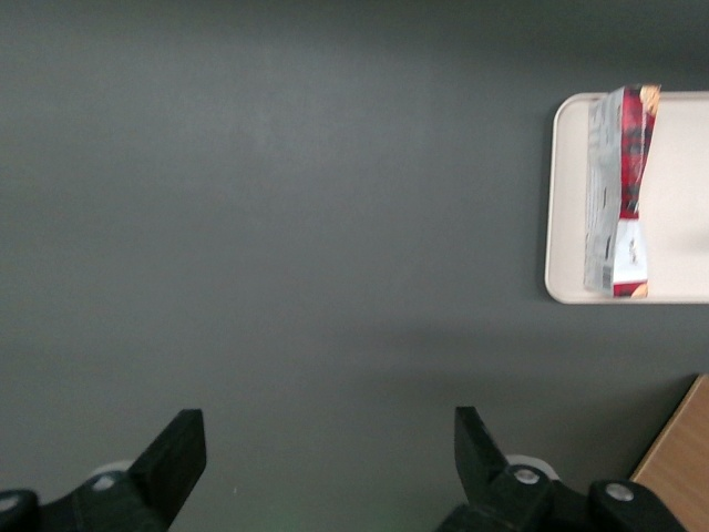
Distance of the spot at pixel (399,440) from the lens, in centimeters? 61.5 cm
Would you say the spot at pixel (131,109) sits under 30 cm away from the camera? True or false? false
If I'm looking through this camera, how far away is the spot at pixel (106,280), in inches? 23.4 in
